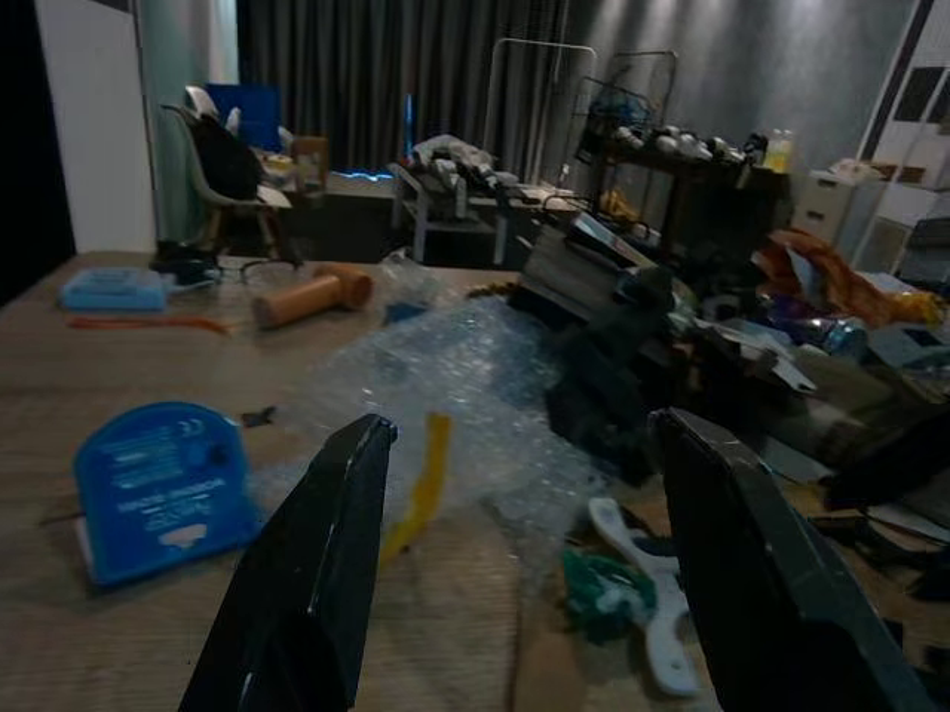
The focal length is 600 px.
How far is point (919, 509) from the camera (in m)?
0.379
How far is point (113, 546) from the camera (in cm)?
26.6
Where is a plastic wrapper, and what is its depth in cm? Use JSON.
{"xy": [472, 362], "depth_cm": 36.7}
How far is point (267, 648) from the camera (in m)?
0.063
